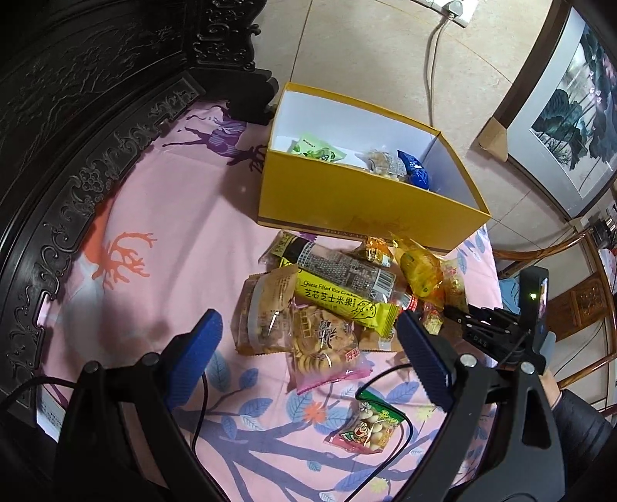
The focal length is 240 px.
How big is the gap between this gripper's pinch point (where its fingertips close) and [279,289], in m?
0.102

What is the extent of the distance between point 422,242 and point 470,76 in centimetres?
40.5

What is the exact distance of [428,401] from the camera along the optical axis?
229 millimetres

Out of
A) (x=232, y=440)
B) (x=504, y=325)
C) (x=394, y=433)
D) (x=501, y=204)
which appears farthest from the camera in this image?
(x=501, y=204)

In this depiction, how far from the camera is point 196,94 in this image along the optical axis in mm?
357

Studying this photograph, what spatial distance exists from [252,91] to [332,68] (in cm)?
17.4

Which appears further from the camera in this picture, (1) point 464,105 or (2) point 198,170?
(1) point 464,105

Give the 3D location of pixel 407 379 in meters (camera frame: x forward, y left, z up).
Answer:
(0.243, -0.124, -0.166)

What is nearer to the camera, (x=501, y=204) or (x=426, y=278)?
(x=426, y=278)

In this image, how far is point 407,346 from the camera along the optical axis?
0.095 m

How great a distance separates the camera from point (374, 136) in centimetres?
42.3

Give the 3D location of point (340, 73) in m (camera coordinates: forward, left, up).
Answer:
(0.400, -0.068, 0.363)

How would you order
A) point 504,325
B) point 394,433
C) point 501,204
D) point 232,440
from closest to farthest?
point 232,440 → point 394,433 → point 504,325 → point 501,204

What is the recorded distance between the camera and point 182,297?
9.27 inches

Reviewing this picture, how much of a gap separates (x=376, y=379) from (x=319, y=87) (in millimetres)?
540

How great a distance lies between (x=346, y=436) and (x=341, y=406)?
0.119 feet

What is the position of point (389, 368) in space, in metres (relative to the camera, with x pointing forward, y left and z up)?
(0.247, -0.098, -0.148)

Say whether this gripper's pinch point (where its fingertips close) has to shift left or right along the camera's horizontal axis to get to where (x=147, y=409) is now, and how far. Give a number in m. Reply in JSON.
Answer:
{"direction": "left", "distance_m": 0.047}

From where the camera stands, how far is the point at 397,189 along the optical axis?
0.798 ft

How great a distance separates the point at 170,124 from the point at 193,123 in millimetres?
86

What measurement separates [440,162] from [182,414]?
1.829 ft

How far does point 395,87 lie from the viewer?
40.4 centimetres

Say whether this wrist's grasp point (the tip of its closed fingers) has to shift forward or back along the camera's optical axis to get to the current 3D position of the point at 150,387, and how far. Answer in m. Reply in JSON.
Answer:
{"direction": "back", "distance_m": 0.076}

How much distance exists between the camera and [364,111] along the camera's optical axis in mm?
376

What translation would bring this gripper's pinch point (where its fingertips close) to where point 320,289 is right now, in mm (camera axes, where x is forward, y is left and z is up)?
(107, -13, -9)

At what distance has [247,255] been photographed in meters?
0.283

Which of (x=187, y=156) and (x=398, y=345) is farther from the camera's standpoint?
(x=187, y=156)
